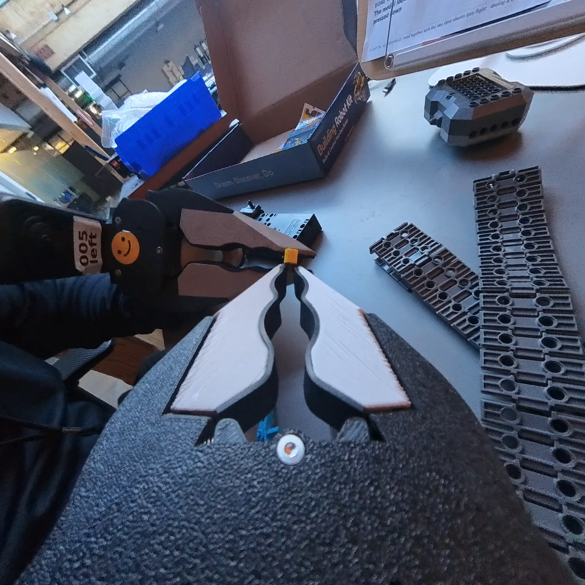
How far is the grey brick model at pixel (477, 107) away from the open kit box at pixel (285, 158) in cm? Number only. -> 22.5
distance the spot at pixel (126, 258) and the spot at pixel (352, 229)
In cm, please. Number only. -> 21.2
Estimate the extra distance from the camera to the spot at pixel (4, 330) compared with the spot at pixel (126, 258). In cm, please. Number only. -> 11.6
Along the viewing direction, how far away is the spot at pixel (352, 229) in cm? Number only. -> 26.5
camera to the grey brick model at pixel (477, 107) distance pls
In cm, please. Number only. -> 21.2
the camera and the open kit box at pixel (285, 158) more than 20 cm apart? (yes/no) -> yes
